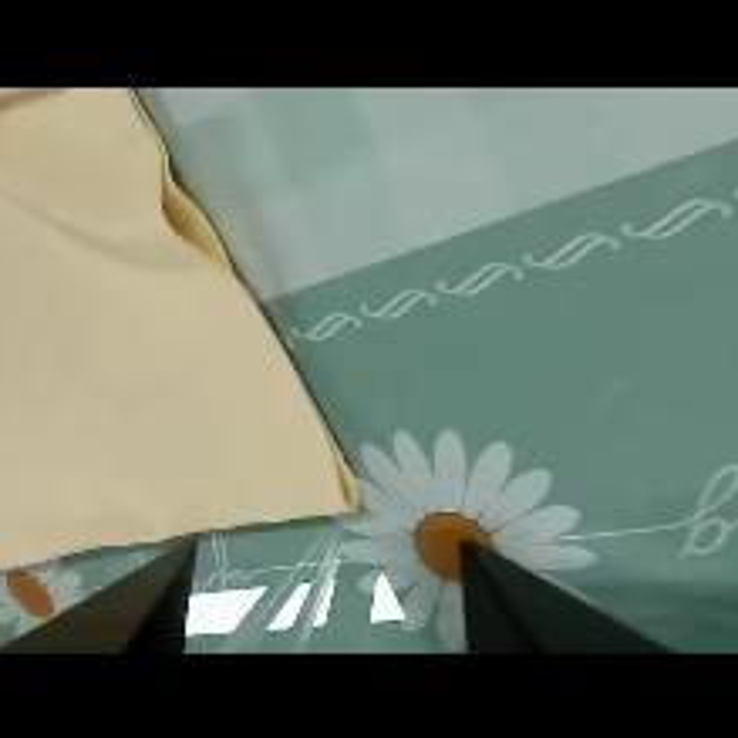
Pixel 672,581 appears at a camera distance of 32.1 cm.
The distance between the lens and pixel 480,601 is 18.0 cm.
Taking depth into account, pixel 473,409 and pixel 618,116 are 12.2 cm apart.
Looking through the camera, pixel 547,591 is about 16.3 cm away.
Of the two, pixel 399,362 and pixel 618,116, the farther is pixel 399,362.
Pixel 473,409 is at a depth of 32.5 cm.
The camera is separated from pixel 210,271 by 34.6 cm.
